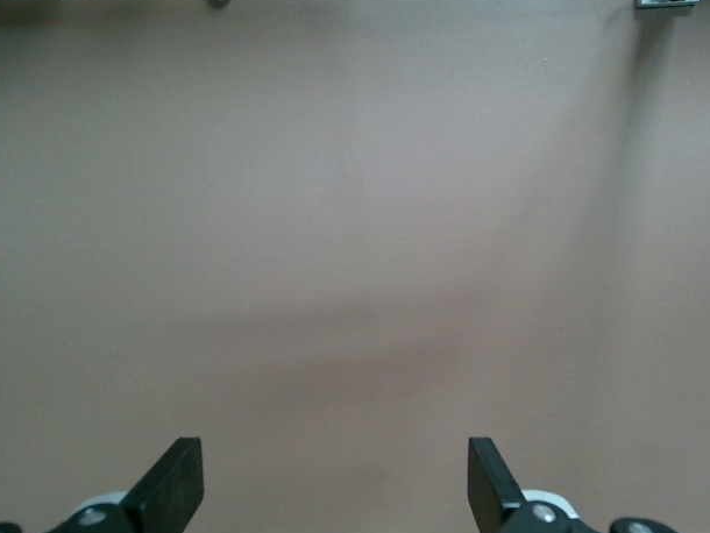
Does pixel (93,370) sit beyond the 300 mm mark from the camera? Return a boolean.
true

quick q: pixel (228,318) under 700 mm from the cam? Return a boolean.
true

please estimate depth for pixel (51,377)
The depth is 576 mm.

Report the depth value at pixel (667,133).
597 mm or so.

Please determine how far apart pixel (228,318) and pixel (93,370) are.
Looks like 185 mm.

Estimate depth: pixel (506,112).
Somewhere near 581 mm.

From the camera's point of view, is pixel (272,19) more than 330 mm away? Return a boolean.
true

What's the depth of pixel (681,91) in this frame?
Depth: 592 mm.

